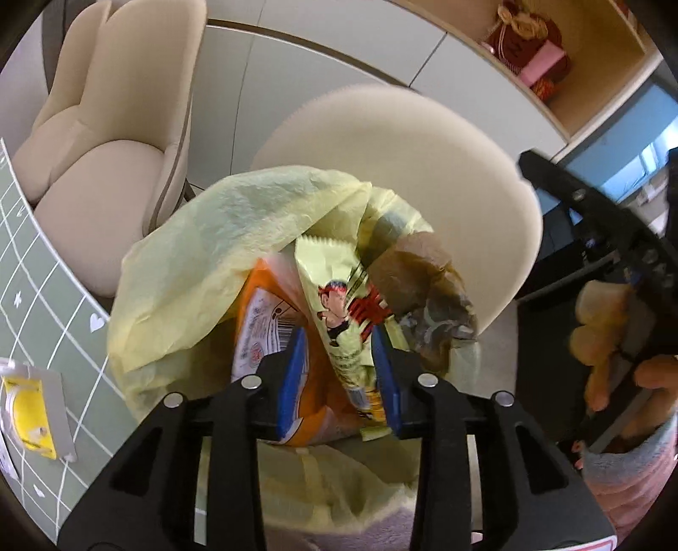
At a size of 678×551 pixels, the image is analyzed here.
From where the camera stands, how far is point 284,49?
45.6 centimetres

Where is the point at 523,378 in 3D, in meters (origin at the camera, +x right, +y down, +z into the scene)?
(1.154, 0.663, 1.194)

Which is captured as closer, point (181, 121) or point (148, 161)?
point (181, 121)

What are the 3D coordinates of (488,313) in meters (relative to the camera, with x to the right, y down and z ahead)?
(0.227, 0.064, 0.338)

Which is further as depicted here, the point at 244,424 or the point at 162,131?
the point at 162,131

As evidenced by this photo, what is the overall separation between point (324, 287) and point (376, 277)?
0.09 metres

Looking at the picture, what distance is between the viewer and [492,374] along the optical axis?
118.5 centimetres

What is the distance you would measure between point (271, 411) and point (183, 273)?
3.65 inches

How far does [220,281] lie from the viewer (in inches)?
5.41

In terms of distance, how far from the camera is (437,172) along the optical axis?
0.22m

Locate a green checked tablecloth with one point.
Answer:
(38,305)

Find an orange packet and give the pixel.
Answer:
(259, 321)

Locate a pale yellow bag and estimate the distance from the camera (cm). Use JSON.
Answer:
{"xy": [237, 237], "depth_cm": 14.4}

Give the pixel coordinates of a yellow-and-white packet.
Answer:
(30, 407)

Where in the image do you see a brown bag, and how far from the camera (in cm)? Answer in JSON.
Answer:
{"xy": [424, 271], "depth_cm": 18.1}

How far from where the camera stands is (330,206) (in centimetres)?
16.6

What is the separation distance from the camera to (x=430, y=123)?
19.3cm

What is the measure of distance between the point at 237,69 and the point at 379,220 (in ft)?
2.25

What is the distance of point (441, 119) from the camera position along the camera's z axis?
19.4 centimetres

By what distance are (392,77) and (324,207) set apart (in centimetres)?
53.2

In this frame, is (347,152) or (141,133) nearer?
(347,152)

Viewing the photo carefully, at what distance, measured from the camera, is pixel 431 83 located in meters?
0.45

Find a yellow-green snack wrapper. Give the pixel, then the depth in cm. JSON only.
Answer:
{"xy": [339, 305], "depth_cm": 12.3}
